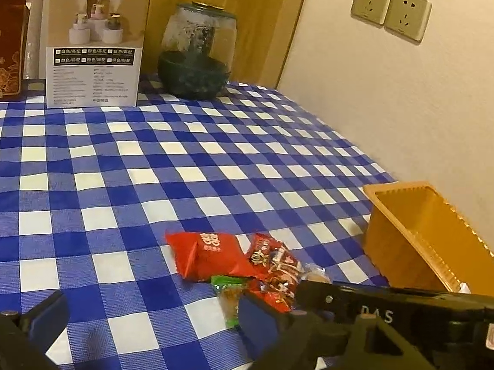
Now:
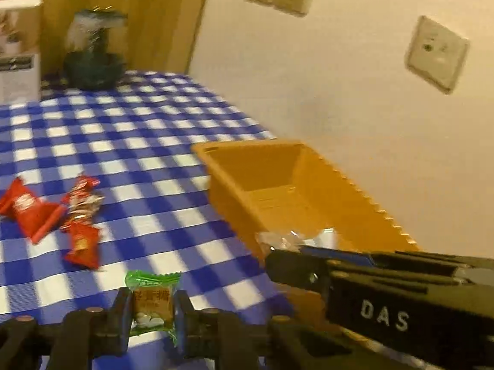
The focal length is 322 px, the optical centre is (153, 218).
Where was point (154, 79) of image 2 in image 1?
[250, 92]
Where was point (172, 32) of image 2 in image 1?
[267, 42]
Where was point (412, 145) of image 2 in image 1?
out of view
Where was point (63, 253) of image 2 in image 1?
[241, 330]
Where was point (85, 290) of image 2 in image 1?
out of view
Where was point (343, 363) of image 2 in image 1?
on the gripper
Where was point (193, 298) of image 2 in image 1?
out of view
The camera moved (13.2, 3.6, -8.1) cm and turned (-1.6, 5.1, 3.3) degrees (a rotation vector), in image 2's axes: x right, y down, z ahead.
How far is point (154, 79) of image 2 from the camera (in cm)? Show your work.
In image 1: (250, 92)
Lens distortion: too large to triangulate
Depth ≈ 72.3 cm
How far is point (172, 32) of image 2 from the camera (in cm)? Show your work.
In image 1: (267, 42)
Lens distortion: too large to triangulate
Depth ≈ 70.5 cm
